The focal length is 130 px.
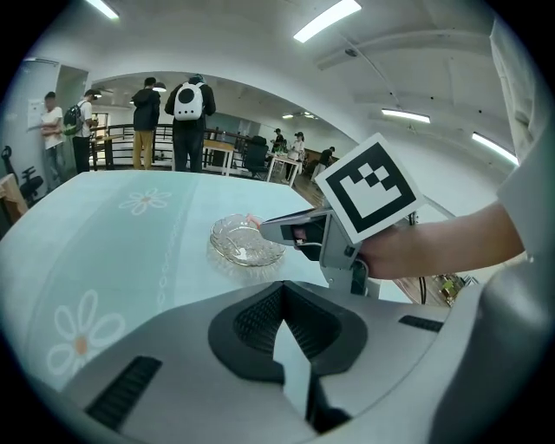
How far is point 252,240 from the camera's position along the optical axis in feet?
0.91

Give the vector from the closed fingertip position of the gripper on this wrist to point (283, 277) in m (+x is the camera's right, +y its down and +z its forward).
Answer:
(0.001, 0.053, 0.122)

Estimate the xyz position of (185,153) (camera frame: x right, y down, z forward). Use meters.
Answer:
(-1.215, -0.867, 1.390)

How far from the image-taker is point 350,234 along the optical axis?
9.5 centimetres

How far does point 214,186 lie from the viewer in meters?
0.48

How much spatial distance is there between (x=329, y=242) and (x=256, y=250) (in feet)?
0.58

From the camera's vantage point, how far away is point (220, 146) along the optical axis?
75.11 inches

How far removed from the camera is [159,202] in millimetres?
295

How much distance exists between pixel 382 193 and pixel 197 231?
0.32 metres

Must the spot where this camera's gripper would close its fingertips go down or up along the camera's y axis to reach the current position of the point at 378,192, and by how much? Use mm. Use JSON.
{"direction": "up", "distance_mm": 73}

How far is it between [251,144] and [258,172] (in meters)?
0.62

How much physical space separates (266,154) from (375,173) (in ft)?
10.56

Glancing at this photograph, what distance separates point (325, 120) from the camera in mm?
3030

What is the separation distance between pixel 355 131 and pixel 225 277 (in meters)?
5.26

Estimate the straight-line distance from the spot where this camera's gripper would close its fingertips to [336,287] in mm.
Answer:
72

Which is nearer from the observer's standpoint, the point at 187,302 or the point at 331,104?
the point at 187,302

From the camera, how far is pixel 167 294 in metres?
0.14

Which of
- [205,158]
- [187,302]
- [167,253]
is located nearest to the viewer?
[187,302]

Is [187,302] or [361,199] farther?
[187,302]

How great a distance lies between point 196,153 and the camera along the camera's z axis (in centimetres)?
146.1

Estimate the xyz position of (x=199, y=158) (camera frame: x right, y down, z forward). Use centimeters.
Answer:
(-107.9, -85.5, 154.7)

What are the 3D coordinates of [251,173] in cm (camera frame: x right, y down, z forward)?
(-67.1, -116.7, 308.8)

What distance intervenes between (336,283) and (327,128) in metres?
5.90

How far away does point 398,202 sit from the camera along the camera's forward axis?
0.07 m

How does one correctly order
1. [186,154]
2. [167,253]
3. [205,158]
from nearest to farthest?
1. [167,253]
2. [186,154]
3. [205,158]

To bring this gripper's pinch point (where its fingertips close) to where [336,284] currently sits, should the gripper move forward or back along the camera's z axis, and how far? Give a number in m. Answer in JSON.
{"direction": "forward", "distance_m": 0.027}
